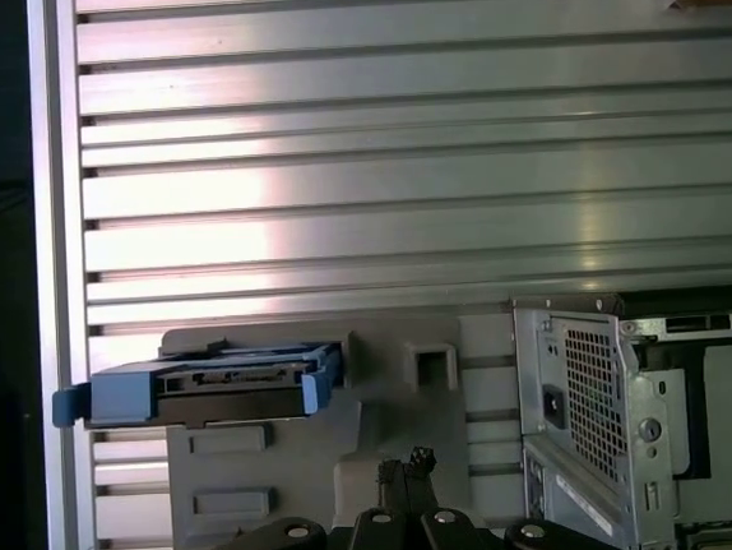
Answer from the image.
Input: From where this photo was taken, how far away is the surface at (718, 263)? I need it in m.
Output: Roughly 0.371 m.
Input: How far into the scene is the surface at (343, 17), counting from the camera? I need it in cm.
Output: Roughly 38.3 cm.
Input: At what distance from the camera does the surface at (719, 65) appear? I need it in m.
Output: Roughly 0.376 m.
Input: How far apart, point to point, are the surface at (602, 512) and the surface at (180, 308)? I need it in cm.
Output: Roughly 30.2 cm.
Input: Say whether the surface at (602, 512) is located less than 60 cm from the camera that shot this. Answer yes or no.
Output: Yes.
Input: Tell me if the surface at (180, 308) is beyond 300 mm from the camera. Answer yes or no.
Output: Yes.
